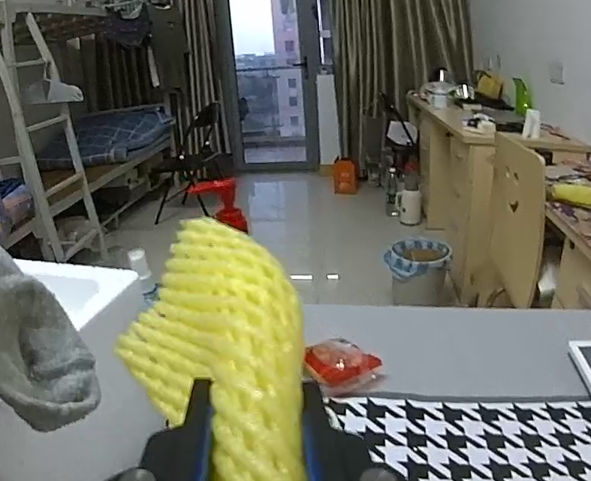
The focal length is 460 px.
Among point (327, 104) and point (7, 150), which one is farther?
point (327, 104)

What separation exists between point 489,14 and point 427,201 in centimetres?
148.7

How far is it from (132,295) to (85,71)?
426.1cm

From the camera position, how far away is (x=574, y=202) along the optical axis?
0.920 m

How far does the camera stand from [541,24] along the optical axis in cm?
196.0

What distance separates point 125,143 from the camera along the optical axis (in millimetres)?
3176

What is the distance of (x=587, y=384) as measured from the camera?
0.384 metres

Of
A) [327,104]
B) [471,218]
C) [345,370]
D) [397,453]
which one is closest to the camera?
[397,453]

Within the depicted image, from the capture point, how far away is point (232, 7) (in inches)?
144.58

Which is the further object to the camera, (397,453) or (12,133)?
(12,133)

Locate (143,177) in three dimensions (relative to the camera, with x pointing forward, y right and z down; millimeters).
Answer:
(3430, -1170, -500)

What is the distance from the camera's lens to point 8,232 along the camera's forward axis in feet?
5.563

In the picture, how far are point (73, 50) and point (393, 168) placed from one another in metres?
3.007

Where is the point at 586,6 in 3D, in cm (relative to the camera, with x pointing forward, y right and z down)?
(145.5, 123.0, -99.1)

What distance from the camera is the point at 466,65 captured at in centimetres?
341.8

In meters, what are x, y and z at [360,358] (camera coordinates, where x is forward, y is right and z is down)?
(0.426, 0.062, 0.111)

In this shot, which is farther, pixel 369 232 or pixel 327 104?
pixel 327 104

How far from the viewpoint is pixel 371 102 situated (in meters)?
3.660

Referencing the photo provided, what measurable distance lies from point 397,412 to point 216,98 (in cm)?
380.4

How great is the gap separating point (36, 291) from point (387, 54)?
380.6cm

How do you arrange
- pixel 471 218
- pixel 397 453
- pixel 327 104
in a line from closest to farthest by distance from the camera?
pixel 397 453 < pixel 471 218 < pixel 327 104

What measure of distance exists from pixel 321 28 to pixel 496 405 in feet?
12.548

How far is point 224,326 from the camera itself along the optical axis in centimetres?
12.1
